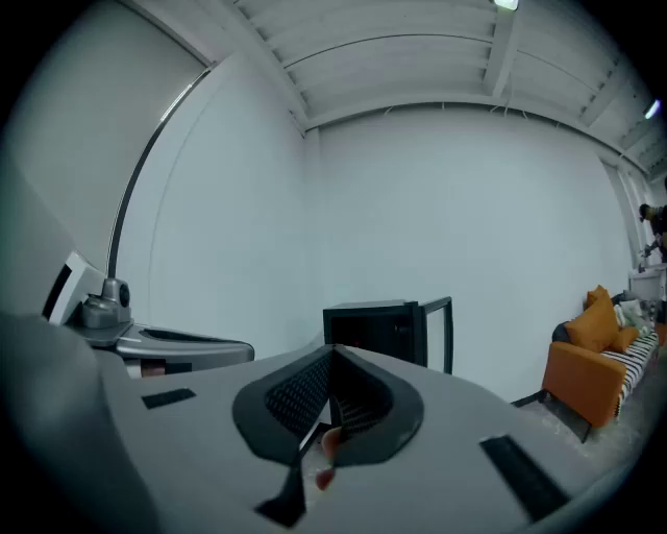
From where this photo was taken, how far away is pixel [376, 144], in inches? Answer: It's about 43 in away.
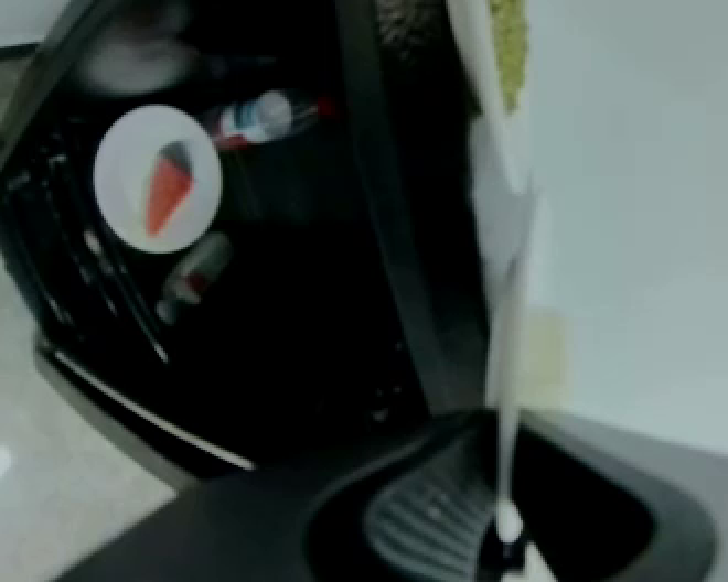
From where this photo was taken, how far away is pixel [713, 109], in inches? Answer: It's about 9 in away.
